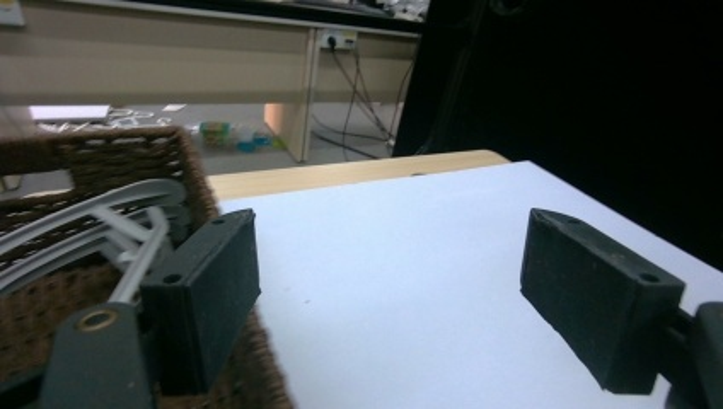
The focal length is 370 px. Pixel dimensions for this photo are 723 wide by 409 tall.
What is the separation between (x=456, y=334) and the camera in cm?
34.5

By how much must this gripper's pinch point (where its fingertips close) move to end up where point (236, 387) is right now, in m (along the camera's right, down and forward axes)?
(-0.097, 0.120, 0.142)

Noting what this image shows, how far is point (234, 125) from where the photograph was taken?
2.260 metres

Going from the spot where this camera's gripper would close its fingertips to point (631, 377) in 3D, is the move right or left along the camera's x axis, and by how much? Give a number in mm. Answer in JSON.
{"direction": "right", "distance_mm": 43}

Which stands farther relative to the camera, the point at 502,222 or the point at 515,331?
the point at 502,222

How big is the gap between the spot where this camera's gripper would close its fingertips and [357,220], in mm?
359

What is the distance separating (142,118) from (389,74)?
4.842 feet

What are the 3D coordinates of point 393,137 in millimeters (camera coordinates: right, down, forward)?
(188, -405, 2213)

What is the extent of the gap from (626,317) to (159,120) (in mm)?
2509

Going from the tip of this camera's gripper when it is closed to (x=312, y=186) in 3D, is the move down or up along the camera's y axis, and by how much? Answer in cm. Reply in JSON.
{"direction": "up", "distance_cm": 3.5}

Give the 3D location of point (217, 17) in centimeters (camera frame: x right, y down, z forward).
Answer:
(-58.3, -75.7, 148.4)

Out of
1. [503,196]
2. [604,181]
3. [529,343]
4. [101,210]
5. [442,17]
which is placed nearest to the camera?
[101,210]

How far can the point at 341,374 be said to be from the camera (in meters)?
0.292

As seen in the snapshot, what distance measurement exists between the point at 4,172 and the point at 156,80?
4.796 ft

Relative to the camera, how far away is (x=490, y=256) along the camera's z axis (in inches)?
17.97

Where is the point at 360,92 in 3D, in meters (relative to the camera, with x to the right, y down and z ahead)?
(-0.005, -0.591, 1.950)

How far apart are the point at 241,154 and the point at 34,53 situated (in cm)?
93.2

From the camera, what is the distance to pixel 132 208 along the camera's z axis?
0.323 meters

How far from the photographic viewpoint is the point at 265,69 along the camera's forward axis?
1693 millimetres

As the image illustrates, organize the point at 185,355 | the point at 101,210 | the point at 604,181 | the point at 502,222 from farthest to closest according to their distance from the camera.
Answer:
the point at 604,181
the point at 502,222
the point at 101,210
the point at 185,355

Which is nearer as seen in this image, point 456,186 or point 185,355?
point 185,355

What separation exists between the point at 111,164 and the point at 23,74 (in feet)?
4.846

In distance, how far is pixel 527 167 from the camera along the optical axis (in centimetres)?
71.0

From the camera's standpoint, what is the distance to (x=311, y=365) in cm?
29.5

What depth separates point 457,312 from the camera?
368 mm

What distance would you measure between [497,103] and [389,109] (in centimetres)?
89.1

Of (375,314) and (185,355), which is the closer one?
(185,355)
